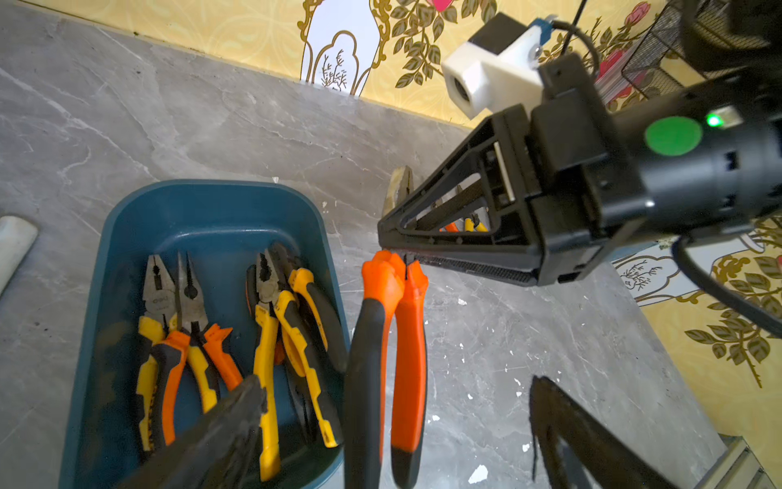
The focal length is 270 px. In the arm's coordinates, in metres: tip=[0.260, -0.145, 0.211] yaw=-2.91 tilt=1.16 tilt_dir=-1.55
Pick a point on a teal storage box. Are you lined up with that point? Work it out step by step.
Teal storage box: pixel (212, 212)
Where the gripper would land, going straight down: (299, 428)
Error right in the image ~ -0.122 m
Error up in the image ~ 0.165 m
Image right, in the arm's axes = (cos(yaw), sin(yaw)) = (cos(-2.91), sin(-2.91)) = (-0.973, -0.230)
Image up, in the arm's axes = (-sin(yaw), cos(yaw)) = (0.230, -0.973)
Move = error right * image right + error up * image up = -0.122 * (-0.973, -0.230) + 0.165 * (0.230, -0.973) = (0.157, -0.132) m
New position = tip + move = (0.260, -0.145) + (0.157, -0.132) = (0.417, -0.277) m
Distance to move = sqrt(0.157**2 + (-0.132)**2) = 0.205 m
Lined up (within 0.02 m)? 0.205 >= 0.02, so no
